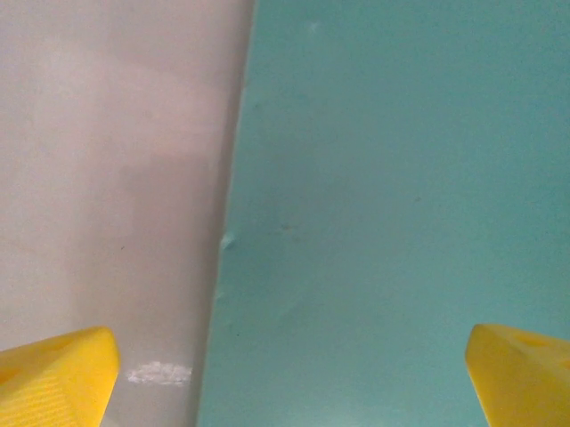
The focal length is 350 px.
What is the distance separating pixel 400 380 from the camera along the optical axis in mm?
173

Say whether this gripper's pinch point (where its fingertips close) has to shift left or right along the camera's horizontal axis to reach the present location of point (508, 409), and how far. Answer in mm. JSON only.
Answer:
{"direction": "right", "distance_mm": 48}

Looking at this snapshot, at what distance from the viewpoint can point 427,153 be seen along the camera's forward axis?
16.6 cm

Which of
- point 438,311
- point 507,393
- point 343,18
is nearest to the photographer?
point 507,393

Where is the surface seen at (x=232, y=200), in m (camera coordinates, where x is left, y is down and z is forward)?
(0.021, -0.005, 0.140)

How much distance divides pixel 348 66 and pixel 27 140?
12.5 cm

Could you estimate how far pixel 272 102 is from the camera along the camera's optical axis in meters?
0.141

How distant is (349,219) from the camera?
15.6cm

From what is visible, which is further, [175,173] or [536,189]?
[536,189]

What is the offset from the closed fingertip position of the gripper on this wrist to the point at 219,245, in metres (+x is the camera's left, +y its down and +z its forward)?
(0.028, -0.022, 0.046)

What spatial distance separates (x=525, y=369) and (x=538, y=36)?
0.185 m

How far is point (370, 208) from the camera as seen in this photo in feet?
0.522

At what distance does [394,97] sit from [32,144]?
0.144m

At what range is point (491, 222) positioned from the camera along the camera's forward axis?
182 millimetres

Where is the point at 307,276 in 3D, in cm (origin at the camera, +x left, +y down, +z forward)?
(-1.0, 2.7, 15.2)

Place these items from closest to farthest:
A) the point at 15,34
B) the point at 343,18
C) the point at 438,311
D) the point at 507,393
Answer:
the point at 507,393 → the point at 15,34 → the point at 343,18 → the point at 438,311

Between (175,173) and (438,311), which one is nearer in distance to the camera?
(175,173)

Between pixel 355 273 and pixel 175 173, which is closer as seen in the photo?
pixel 175 173

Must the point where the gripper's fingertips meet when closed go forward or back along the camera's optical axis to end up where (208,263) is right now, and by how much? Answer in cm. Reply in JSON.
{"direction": "forward", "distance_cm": 4.6}

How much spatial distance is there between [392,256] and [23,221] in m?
0.148

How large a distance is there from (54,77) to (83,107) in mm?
12

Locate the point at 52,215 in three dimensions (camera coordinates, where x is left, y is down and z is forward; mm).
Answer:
(81, 1, 121)

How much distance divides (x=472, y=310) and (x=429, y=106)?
0.108 m

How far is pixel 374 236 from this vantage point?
161mm

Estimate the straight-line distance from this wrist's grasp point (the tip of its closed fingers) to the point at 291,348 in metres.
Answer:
0.065

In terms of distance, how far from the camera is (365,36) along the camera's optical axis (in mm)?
151

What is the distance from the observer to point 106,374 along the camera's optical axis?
0.293ft
